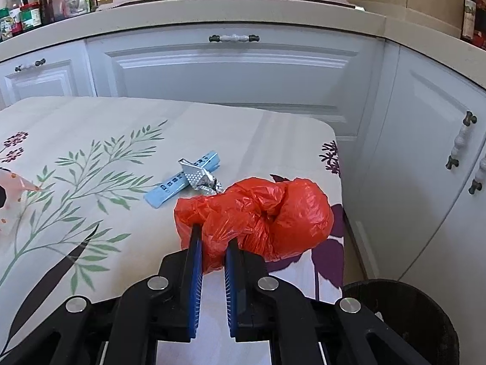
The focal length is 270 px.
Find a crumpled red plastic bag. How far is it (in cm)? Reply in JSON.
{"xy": [269, 216], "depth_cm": 12.8}
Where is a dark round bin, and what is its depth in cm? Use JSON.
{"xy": [410, 323], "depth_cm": 29.1}
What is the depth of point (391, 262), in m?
0.555
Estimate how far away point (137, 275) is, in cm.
18.0
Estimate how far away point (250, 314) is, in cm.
6.9
